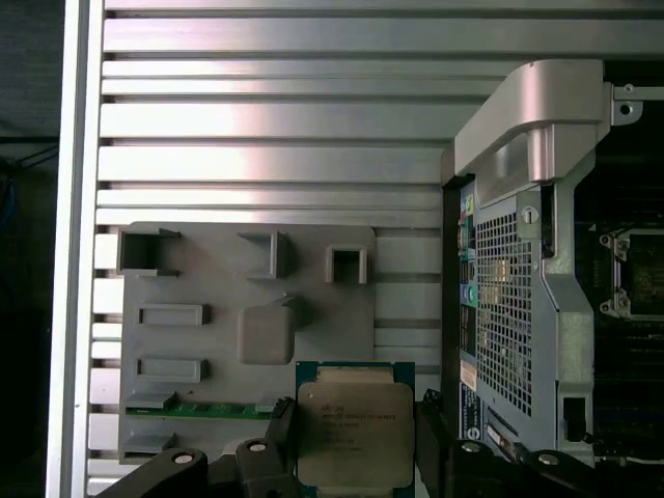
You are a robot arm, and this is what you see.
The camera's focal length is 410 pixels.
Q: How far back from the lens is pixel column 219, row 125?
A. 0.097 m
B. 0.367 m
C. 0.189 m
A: B
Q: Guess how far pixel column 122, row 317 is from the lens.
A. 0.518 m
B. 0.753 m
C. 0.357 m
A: C
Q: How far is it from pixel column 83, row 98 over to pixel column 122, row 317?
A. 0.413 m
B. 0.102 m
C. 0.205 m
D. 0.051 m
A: C
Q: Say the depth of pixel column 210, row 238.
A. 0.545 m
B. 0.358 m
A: B
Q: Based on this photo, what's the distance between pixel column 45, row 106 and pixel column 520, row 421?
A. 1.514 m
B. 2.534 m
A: A
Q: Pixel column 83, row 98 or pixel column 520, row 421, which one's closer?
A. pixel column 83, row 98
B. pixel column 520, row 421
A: B
